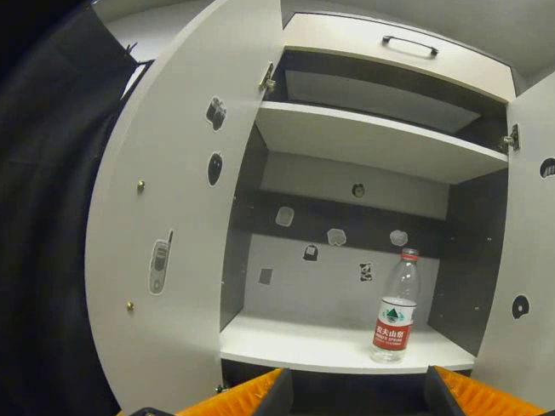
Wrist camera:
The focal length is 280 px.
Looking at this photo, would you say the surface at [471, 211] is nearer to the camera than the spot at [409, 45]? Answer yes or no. no
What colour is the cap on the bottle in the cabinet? The bottle's cap is red.
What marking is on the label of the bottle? A green and white emblem above white writing on red.
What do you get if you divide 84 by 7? Dividing 84 by 7 gives 12.
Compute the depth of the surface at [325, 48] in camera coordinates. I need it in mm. 444 millimetres
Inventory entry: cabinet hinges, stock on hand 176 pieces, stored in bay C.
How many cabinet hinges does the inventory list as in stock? 176 pieces.
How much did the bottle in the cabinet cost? Can't tell from the photo.
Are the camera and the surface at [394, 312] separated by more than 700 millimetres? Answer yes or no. no
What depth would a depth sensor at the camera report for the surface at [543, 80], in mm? 259 millimetres
